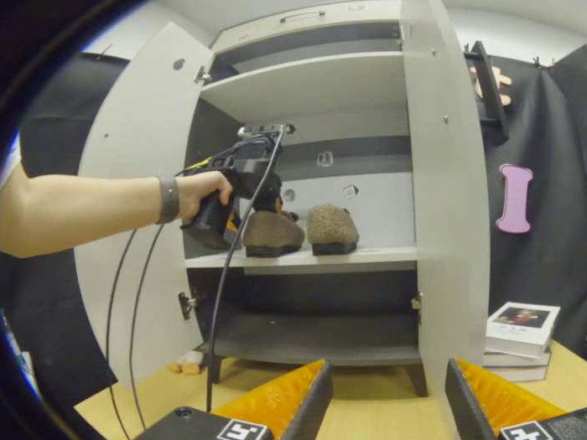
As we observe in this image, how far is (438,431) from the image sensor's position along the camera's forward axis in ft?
0.778

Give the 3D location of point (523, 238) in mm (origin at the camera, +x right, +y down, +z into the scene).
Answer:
(810, 47, 699)

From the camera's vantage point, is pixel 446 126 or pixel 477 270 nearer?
pixel 477 270

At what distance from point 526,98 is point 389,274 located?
1.024 m

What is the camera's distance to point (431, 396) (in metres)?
0.336

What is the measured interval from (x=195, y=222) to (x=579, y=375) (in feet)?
2.481

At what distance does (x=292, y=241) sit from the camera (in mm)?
479

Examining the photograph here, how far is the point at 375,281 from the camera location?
0.622 metres

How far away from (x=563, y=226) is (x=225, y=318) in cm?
118.7

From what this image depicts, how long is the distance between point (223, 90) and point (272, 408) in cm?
69.2

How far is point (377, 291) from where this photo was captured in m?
0.617

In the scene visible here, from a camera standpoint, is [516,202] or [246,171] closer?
[246,171]

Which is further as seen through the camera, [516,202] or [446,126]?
[516,202]

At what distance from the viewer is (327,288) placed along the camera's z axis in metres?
0.663

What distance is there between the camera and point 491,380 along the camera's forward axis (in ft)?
0.248

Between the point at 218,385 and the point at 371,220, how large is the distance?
1.964 ft

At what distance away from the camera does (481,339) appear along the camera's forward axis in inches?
5.28

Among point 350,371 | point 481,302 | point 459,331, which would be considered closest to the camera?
point 481,302

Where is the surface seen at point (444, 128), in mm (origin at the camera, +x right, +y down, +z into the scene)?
(122, -97, 196)

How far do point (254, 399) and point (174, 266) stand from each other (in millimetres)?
456

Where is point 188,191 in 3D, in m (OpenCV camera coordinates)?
(-0.139, -0.044, 0.327)

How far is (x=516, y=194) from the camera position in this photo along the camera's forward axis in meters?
0.715

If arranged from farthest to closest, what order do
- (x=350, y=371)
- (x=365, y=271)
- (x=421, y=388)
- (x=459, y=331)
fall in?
(x=365, y=271), (x=350, y=371), (x=421, y=388), (x=459, y=331)
